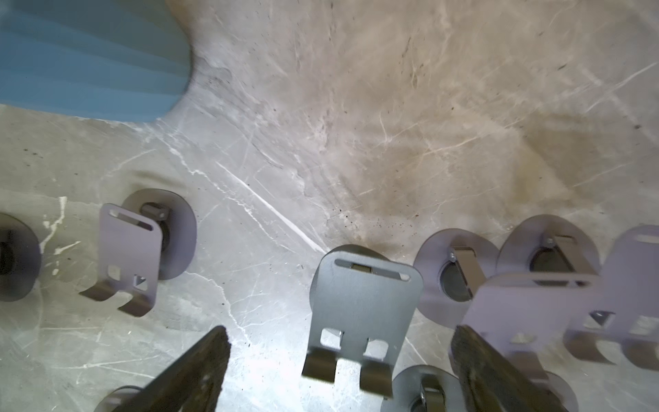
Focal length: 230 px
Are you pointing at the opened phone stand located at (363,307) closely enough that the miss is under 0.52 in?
nope

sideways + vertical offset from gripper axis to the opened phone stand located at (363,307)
1.5 cm right / 2.3 cm down.

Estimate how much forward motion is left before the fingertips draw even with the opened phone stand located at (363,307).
Approx. 3.6 cm.

